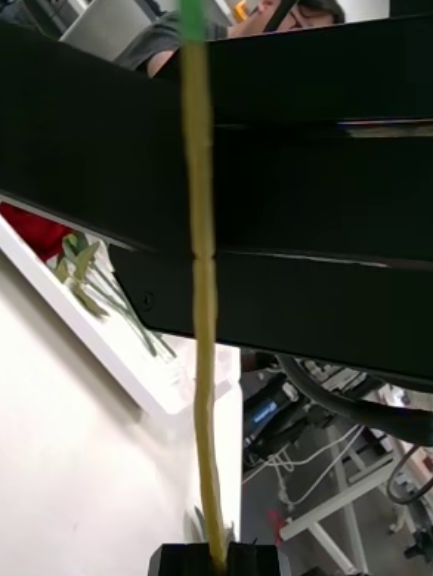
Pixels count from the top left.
The spot at pixel (380,567) is farther from the camera than the spot at pixel (56,539) by 3153 millimeters.
The image puts the spot at pixel (42,263) at a depth of 607 millimeters.
For the spot at pixel (297,507) versus the spot at pixel (24,133), closer to the camera is the spot at pixel (24,133).
The Euclidean distance from the spot at pixel (56,539) to the spot at pixel (297,507) measures 2818 millimeters.
The estimated depth of the spot at pixel (334,133) from the camera is 99 millimeters.
The z-distance from the camera to the spot at pixel (262,520) is 2682 millimeters.
